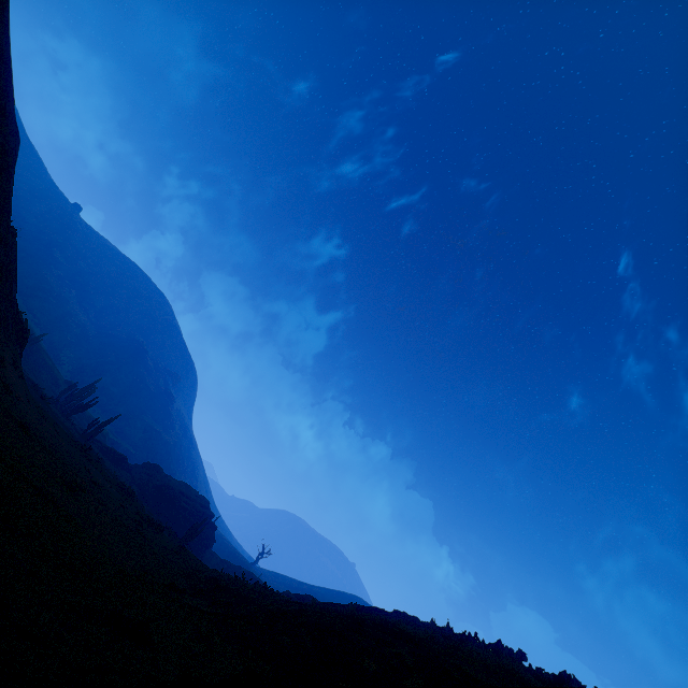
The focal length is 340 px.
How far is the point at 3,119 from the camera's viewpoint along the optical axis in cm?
1356

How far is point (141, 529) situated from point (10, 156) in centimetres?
1735

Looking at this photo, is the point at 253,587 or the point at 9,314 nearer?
the point at 253,587

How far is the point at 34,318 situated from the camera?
67312 millimetres

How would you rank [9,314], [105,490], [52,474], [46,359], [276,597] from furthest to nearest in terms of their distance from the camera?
[46,359]
[9,314]
[105,490]
[276,597]
[52,474]

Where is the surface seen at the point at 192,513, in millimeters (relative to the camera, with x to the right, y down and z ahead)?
(-18989, 21287, 43250)

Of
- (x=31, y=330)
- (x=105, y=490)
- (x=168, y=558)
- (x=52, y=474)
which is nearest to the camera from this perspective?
(x=52, y=474)

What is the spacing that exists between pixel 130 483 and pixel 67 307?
193 feet

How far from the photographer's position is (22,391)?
664 inches

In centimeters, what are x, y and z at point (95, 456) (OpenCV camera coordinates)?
(-2048, 925, 2831)

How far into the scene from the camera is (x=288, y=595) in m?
26.3

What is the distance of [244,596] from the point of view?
11.5m

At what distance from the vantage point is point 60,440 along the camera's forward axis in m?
17.6

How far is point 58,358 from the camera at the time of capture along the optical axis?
6731 cm

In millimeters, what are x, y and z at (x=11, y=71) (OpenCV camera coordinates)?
(-13541, -11091, 14000)

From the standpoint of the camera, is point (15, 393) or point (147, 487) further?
point (147, 487)

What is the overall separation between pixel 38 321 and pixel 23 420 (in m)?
74.1

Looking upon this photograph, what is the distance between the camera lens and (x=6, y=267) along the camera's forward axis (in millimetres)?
16953

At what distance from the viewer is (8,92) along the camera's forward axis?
13.7m

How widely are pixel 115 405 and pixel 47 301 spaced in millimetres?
26711

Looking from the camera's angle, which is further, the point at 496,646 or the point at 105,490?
the point at 105,490

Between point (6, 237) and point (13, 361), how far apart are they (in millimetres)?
6039

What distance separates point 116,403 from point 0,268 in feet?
228
